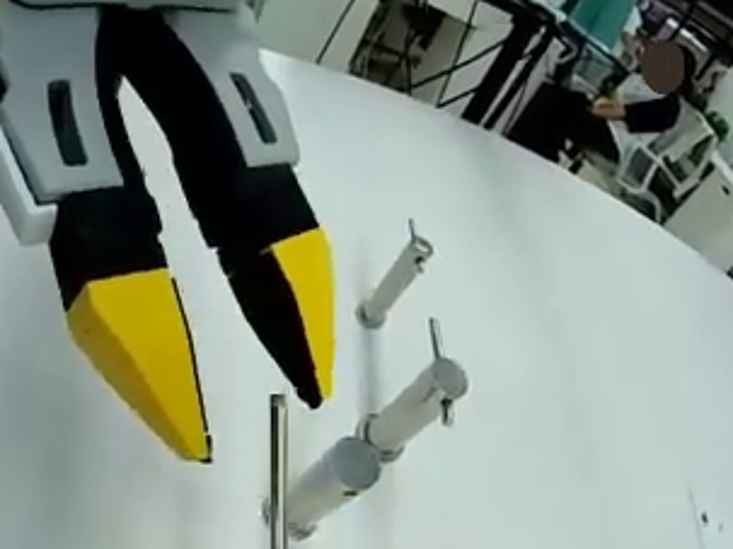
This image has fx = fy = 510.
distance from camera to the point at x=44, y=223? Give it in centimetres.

Approximately 9.7 centimetres.

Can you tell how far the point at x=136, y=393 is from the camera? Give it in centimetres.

Approximately 10.2 centimetres.

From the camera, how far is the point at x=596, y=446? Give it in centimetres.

Approximately 33.0 centimetres.

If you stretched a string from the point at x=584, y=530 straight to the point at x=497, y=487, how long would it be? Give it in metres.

Approximately 0.078 metres.

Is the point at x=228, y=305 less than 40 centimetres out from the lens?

Yes.

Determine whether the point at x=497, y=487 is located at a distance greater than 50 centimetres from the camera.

No.

